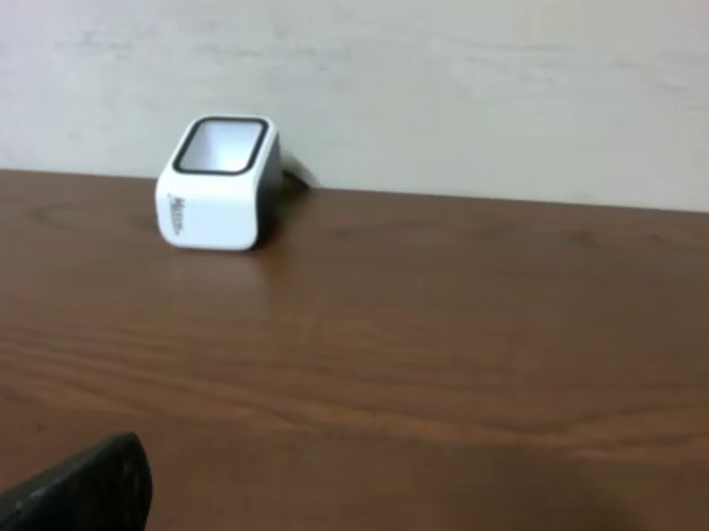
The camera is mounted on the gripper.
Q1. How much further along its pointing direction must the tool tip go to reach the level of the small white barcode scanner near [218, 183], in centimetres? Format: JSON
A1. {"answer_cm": 39.0}

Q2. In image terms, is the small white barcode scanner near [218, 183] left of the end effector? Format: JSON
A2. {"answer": true}

